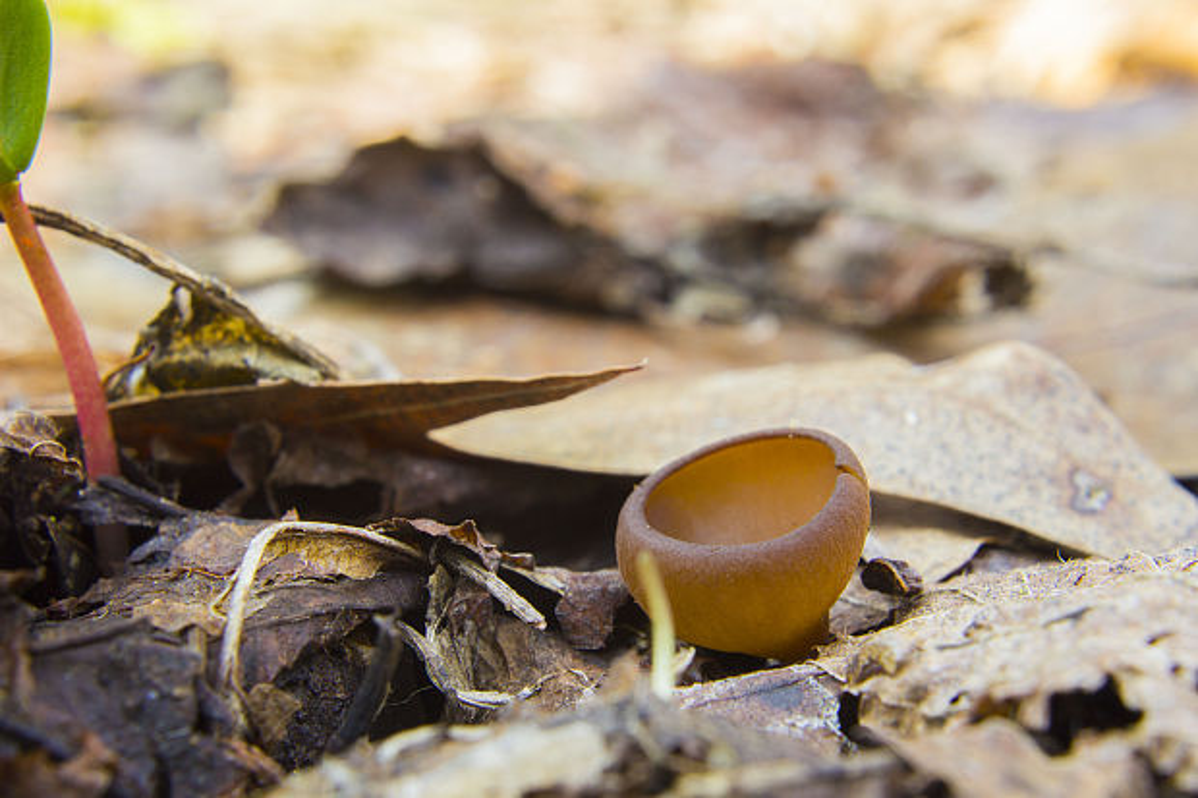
Question: Can you estimate how long the fungus cup rim is? Roughly is fine. Reply in plain English.
Answer: 18 mm or so.

Question: How much distance lies between the curled dry leaf @ [329, 408] and the fungus cup rim @ [721, 445], point to point? Roughly is fine. Reply in plain English.
Answer: Looks like 33 mm.

